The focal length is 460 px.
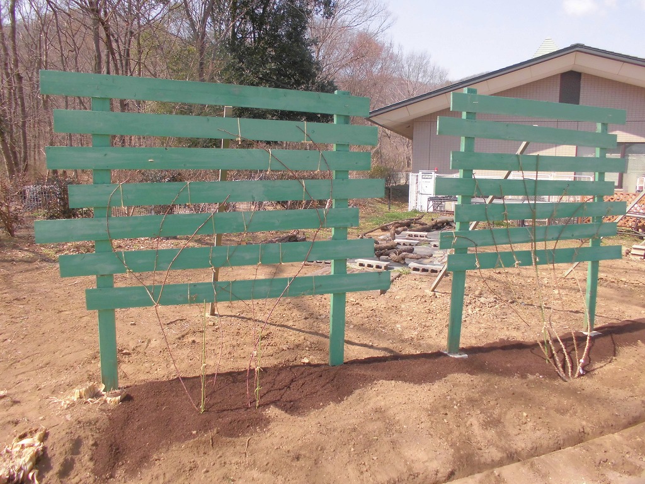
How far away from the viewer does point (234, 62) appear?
57.3 feet

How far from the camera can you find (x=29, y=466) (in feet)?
7.41

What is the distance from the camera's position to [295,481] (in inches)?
90.7

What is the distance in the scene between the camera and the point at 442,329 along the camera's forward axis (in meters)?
4.51

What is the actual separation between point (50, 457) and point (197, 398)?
2.78 feet

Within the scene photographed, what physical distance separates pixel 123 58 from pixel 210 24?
4467 mm

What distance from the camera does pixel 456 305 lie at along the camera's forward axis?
12.6 feet

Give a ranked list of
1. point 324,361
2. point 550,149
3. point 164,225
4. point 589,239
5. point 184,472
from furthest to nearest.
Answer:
point 550,149 → point 589,239 → point 324,361 → point 164,225 → point 184,472

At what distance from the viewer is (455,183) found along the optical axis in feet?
12.0

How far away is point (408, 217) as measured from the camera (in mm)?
15461

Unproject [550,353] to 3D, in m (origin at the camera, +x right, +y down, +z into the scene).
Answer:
(1.96, 0.96, 3.94)

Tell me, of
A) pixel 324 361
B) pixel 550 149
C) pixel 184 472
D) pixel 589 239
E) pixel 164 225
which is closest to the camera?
pixel 184 472

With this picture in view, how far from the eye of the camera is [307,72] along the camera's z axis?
1842 cm

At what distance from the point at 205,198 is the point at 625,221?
13166mm

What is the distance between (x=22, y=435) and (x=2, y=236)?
815cm

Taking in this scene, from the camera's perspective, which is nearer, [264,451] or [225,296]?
[264,451]

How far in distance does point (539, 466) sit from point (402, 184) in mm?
24611

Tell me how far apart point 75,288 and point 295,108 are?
4.28 meters

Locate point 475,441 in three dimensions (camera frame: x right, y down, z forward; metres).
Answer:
(0.90, 1.18, 2.70)

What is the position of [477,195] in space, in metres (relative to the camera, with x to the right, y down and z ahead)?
(1.30, -0.39, 3.84)

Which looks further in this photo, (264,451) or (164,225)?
(164,225)

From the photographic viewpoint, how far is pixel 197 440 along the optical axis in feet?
8.36

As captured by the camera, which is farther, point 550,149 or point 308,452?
point 550,149
